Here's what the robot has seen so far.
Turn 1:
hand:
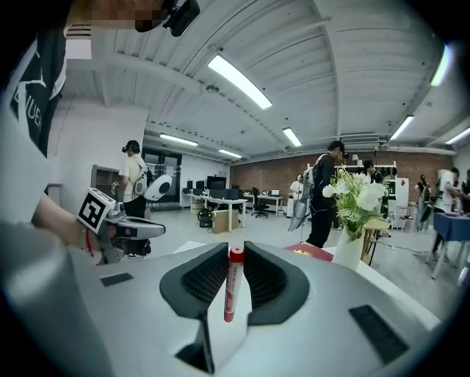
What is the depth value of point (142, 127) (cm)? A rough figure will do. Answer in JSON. {"answer_cm": 186}
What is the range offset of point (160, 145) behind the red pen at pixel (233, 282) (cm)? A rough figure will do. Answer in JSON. {"answer_cm": 362}
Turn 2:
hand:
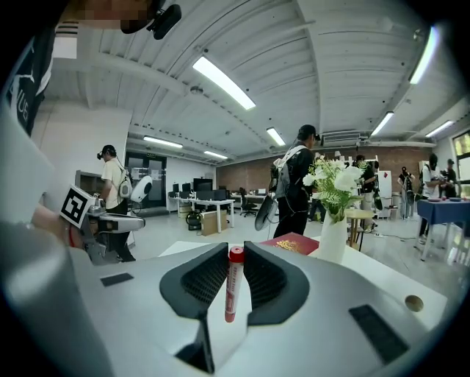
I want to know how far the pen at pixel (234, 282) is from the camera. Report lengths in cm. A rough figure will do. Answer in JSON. {"answer_cm": 10}
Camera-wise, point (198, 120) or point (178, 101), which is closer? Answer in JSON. {"answer": "point (178, 101)"}
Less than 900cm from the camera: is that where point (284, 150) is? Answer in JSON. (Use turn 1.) {"answer": true}
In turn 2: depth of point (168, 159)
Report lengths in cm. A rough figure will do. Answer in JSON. {"answer_cm": 458}
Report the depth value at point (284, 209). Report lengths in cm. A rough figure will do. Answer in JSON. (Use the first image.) {"answer_cm": 440}
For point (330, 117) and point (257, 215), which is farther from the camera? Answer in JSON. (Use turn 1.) {"answer": "point (257, 215)"}
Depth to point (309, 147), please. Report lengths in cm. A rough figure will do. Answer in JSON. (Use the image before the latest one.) {"answer_cm": 382}
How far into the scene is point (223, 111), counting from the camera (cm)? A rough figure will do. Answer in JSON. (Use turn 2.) {"answer_cm": 224}
